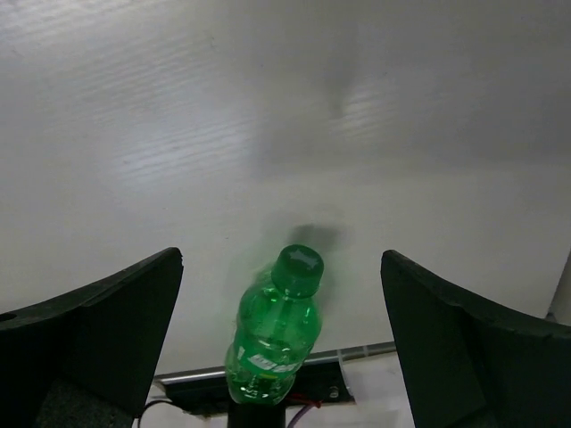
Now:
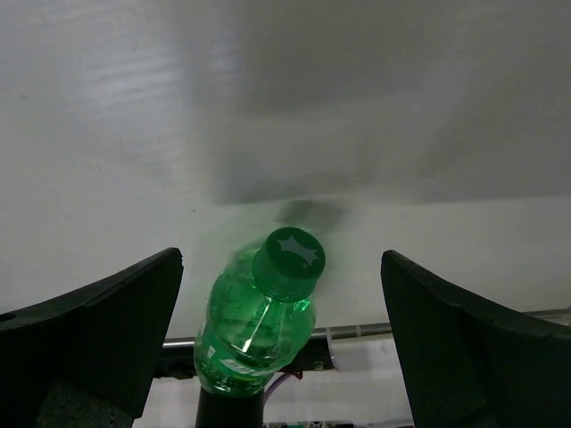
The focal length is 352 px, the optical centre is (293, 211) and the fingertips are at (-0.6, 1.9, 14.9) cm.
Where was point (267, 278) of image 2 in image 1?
[282, 281]
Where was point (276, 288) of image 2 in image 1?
[289, 287]
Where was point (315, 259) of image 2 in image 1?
[316, 264]
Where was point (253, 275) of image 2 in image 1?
[271, 285]
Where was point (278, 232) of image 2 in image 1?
[288, 247]
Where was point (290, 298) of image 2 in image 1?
[300, 294]
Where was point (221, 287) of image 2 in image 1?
[248, 298]
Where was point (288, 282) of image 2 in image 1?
[298, 281]
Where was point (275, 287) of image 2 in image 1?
[289, 287]
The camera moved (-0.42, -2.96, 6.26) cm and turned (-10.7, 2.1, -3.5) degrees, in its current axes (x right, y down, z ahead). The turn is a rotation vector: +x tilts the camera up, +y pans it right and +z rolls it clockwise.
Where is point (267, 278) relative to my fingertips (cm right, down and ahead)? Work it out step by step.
In image 1: (282, 281)
Lens distortion: small
Without the rotation = (282, 281) rotated by (10.7, -2.1, 3.5) degrees = (267, 213)
Shift in y = 213 − 278 = -65 px
Pixels from centre = 213 − 211 = 2 px
Depth = (focal length × move down − pixels from centre × move ahead) ÷ shift = (352 × (-2.96) − 2 × 6.26) ÷ (-65) = (-1041.92 − 12.52) ÷ (-65) = -1054.44 ÷ (-65) = 16.2 cm
Right of the camera = (x − centre x) × depth ÷ focal length = (267 − 293) × 16.2 ÷ 352 = -1.2 cm
Down from the camera = (y − centre y) × depth ÷ focal length = (278 − 211) × 16.2 ÷ 352 = 3.1 cm
Offset = (right, down, depth) − fingertips = (-1.2, 3.1, 16.2) − (-0.6, 1.9, 14.9) = (-0.6, 1.2, 1.3) cm
Between the fingers? maybe
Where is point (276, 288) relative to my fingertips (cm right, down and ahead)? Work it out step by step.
In image 1: (289, 287)
Lens distortion: small
Without the rotation = (289, 287) rotated by (10.7, -2.1, 3.5) degrees = (274, 219)
Shift in y = 219 − 288 = -69 px
Pixels from centre = 219 − 211 = 8 px
Depth = (focal length × move down − pixels from centre × move ahead) ÷ shift = (352 × (-2.96) − 8 × 6.26) ÷ (-69) = (-1041.92 − 50.08) ÷ (-69) = -1092 ÷ (-69) = 15.8 cm
Right of the camera = (x − centre x) × depth ÷ focal length = (276 − 293) × 15.8 ÷ 352 = -0.8 cm
Down from the camera = (y − centre y) × depth ÷ focal length = (288 − 211) × 15.8 ÷ 352 = 3.5 cm
Offset = (right, down, depth) − fingertips = (-0.8, 3.5, 15.8) − (-0.6, 1.9, 14.9) = (-0.2, 1.6, 0.9) cm
Between the fingers? maybe
